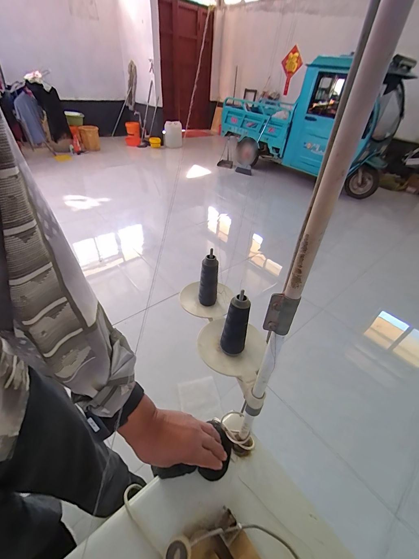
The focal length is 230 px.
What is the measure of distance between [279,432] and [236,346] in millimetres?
1194

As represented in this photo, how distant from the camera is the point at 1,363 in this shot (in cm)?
37.9

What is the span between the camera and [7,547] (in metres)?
0.538

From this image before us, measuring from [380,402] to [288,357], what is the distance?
0.560 m

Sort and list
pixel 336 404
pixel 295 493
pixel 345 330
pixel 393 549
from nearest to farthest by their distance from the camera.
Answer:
pixel 295 493 → pixel 393 549 → pixel 336 404 → pixel 345 330

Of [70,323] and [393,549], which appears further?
[393,549]

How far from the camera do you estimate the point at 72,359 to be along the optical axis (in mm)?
306

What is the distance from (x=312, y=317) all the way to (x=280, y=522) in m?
1.568

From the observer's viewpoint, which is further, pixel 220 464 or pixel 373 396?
pixel 373 396

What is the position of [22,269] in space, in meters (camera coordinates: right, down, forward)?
(-0.182, -0.010, 0.227)

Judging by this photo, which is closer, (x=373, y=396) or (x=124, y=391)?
(x=124, y=391)

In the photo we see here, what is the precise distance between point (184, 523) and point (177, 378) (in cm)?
102.5

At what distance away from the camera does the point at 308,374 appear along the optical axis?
1.500 meters

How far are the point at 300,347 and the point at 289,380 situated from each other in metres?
0.228

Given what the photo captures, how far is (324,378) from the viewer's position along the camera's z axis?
145.7 centimetres

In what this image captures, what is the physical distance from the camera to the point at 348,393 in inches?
54.37

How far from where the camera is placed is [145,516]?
377 millimetres

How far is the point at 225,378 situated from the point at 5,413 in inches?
45.23

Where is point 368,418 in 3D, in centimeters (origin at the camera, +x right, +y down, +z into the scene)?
(89.4, 78.0, 131.1)

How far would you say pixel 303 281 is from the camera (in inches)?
8.84

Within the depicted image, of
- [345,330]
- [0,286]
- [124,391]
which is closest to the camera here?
[0,286]

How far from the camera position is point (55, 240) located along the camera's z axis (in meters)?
0.258

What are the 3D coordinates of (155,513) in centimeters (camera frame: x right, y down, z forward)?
(-8.8, 38.1, 38.0)
